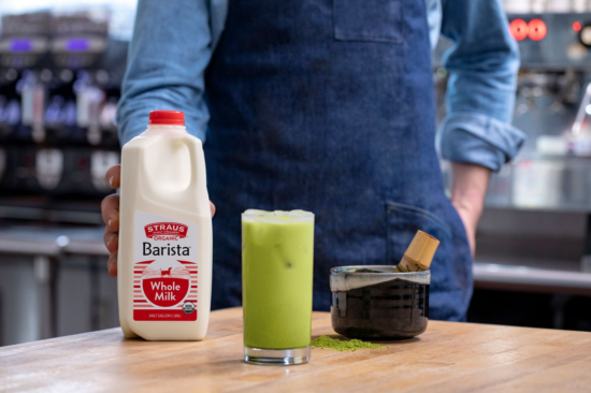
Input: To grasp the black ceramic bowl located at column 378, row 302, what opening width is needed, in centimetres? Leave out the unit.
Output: 10.3
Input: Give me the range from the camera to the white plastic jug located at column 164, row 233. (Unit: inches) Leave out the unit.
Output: 50.9
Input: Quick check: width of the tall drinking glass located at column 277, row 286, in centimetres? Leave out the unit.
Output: 6.8
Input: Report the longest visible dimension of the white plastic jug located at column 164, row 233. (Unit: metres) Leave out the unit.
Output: 0.246
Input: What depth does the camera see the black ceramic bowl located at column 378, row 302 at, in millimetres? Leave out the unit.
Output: 1293
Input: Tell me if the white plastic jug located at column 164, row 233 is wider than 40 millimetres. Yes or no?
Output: yes
